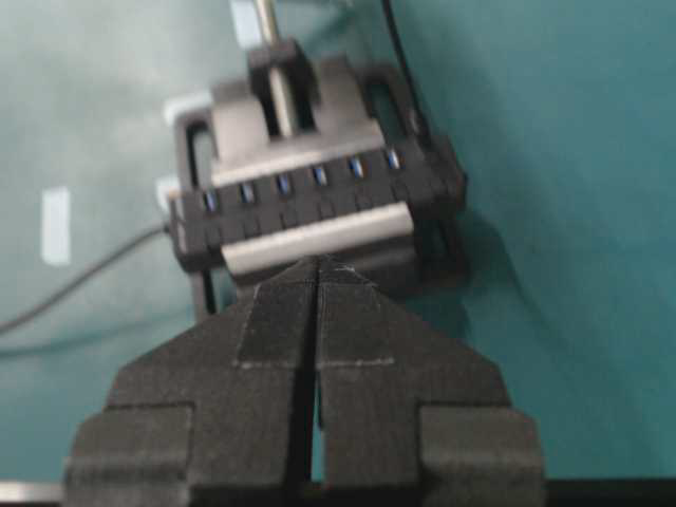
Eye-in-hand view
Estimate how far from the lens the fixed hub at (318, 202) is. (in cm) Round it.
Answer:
37 cm.
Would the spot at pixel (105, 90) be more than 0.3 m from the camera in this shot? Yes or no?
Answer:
yes
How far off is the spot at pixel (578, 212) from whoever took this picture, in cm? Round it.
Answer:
Maybe 41 cm.
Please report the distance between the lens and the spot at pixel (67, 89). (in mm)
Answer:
About 510 mm.
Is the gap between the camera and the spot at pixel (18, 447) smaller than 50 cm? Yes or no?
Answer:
yes
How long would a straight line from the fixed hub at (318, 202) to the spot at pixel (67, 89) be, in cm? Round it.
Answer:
Around 26 cm, point to point.
